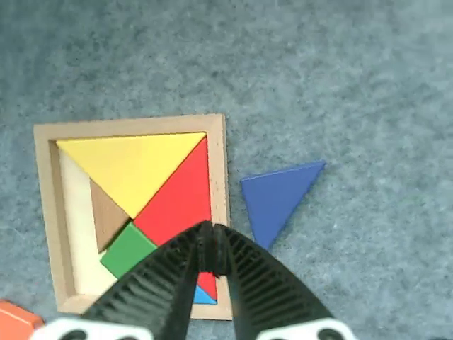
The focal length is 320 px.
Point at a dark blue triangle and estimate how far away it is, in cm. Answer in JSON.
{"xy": [276, 195], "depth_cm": 17.4}
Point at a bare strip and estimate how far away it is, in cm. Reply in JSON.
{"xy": [74, 234], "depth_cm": 21.0}
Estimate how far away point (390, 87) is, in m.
0.167
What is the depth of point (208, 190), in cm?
18.2
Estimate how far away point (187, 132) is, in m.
0.182
